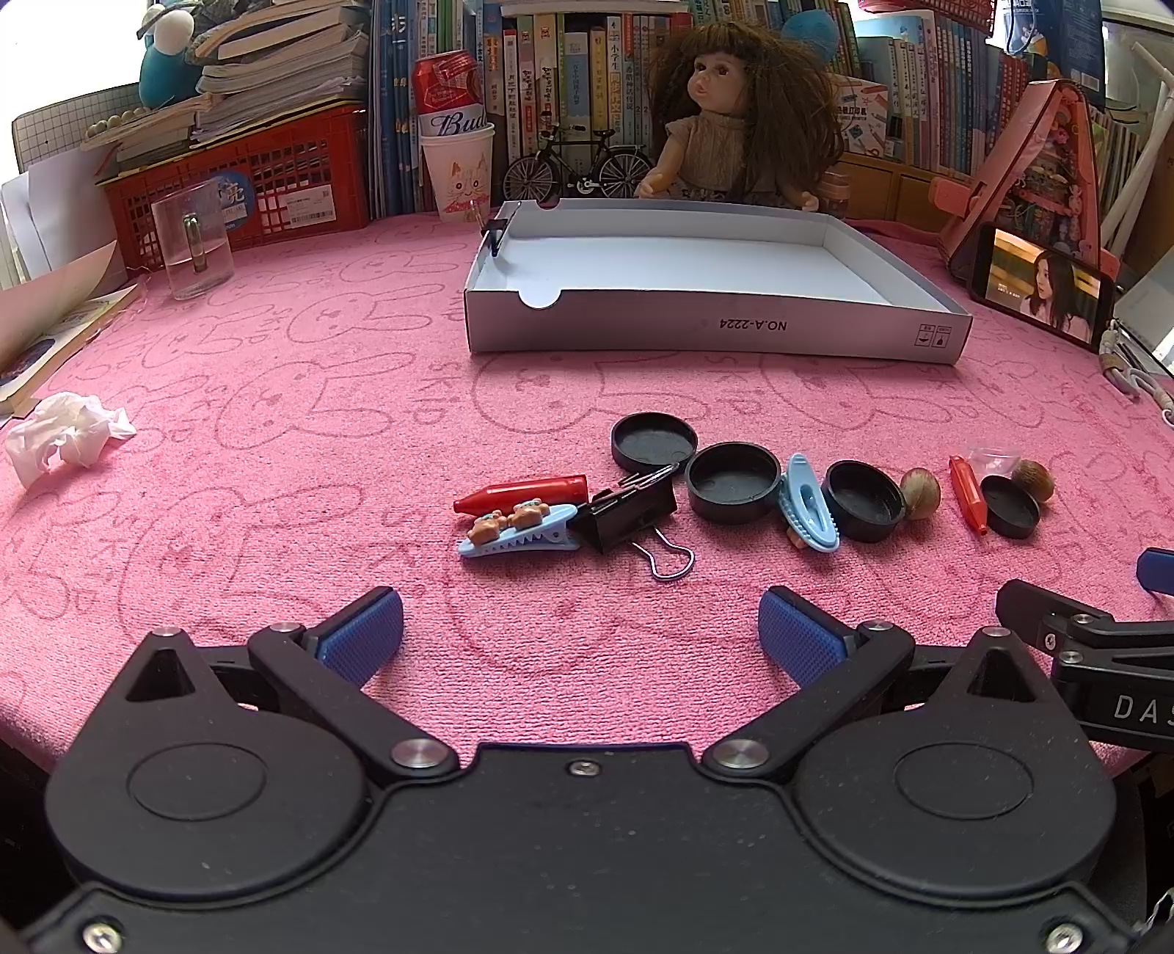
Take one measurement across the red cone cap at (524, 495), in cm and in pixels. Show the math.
Physical size: about 4.6 cm
Opposite edges: (452, 506), (587, 486)
Size in the image = sqrt((587 - 452)^2 + (506 - 486)^2) = 136 px
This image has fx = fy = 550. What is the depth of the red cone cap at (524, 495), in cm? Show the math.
Distance = focal length * physical size / size in the image = 550 * 4.6 / 136 = 18.6 cm
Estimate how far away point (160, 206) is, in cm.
34.7
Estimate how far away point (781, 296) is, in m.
0.261
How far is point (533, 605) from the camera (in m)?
0.161
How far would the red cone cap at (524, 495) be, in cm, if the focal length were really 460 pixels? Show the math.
Distance = focal length * physical size / size in the image = 460 * 4.6 / 136 = 15.6 cm
